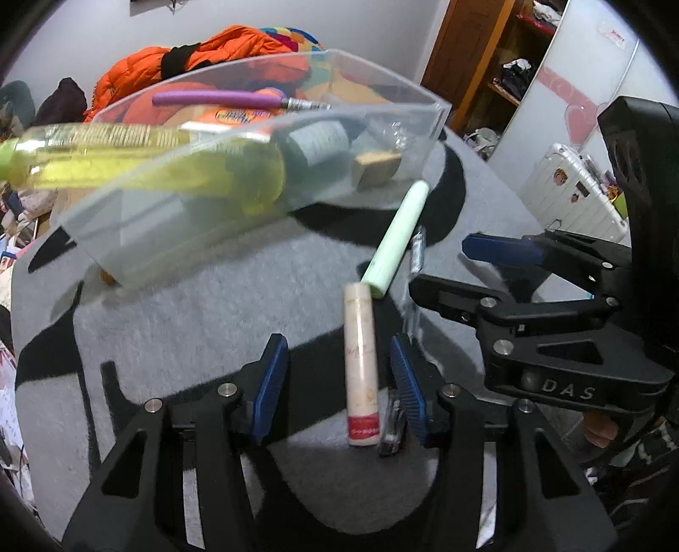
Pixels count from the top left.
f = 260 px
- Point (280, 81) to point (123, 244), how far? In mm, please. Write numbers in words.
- two hundred fifteen millimetres
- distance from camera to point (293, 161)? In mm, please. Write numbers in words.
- one hundred thirty-three millimetres
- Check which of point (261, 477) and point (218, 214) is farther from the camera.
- point (218, 214)
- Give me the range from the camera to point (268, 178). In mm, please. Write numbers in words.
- one hundred thirty-four millimetres
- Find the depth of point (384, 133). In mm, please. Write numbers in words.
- one hundred fifty millimetres
